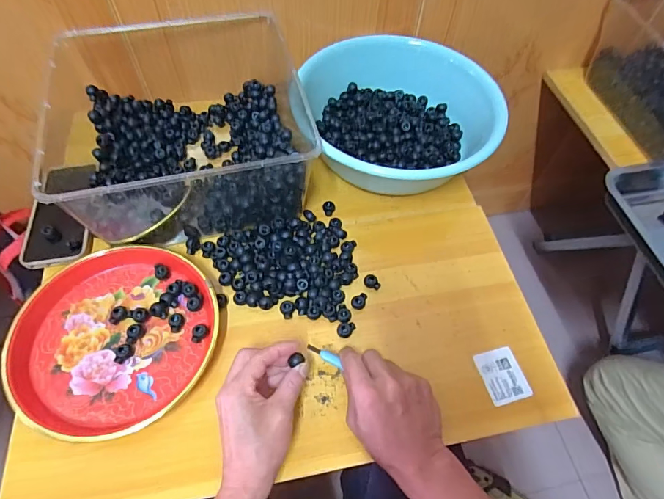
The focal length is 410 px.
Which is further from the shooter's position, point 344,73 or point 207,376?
point 344,73

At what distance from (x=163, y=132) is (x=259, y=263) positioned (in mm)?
259

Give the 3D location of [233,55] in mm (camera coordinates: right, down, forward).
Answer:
(-147, -290, 613)

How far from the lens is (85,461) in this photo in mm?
409

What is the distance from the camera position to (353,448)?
1.398 feet

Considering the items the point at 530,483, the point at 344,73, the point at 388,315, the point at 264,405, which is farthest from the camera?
the point at 530,483

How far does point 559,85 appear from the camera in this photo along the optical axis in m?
0.704

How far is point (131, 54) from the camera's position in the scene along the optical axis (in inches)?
23.29

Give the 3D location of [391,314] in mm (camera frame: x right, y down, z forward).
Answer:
(74, 80, 507)

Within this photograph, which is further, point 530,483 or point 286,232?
point 530,483

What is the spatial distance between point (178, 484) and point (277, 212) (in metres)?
0.324

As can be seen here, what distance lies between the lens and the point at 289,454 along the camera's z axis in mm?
422

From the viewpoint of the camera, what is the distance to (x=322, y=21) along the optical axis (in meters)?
0.592

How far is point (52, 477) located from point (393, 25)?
70.2cm

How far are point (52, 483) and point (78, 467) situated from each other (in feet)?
0.081

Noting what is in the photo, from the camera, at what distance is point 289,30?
0.587m

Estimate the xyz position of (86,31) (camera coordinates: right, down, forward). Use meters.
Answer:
(-0.318, -0.283, 0.532)

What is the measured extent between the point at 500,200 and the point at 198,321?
82.4 centimetres

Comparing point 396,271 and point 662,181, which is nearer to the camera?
point 396,271

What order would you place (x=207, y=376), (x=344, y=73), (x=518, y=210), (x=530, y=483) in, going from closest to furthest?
(x=207, y=376) → (x=344, y=73) → (x=530, y=483) → (x=518, y=210)

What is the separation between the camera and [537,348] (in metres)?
0.485

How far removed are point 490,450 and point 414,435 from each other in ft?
1.928

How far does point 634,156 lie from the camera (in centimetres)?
63.9
